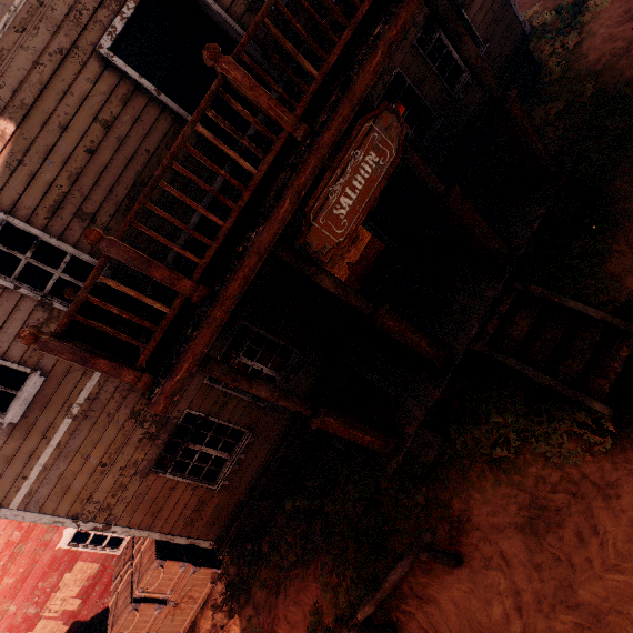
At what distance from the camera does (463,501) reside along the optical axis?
553cm

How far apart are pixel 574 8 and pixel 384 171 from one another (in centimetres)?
1011

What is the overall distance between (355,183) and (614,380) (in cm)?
428

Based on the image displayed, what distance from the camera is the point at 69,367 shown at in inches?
238

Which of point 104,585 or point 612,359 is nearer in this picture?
point 612,359

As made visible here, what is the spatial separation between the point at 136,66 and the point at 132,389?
9.35m

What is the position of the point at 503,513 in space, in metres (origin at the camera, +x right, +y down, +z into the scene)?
(2.66, 2.79, 5.03)

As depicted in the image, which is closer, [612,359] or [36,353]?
[612,359]

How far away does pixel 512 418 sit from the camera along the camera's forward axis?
5.48 metres

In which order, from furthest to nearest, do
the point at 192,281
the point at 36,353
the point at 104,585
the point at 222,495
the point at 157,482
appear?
the point at 104,585
the point at 222,495
the point at 157,482
the point at 36,353
the point at 192,281

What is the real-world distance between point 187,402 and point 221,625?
202 inches

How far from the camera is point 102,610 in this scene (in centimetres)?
1060

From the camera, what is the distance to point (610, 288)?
17.0 feet

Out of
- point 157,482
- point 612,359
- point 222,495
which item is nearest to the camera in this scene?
point 612,359

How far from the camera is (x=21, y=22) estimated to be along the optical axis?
15.6 feet

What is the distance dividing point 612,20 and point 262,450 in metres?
12.5

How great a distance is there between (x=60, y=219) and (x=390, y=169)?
16.3 ft

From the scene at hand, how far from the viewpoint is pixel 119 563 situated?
10.0m

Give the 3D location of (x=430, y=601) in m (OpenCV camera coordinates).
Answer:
(1.68, 4.17, 5.29)

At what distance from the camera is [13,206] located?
5217mm

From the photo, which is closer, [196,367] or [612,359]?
[196,367]

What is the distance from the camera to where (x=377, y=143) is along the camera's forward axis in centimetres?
376

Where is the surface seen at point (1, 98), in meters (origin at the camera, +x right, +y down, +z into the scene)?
(-4.24, -2.95, 4.86)
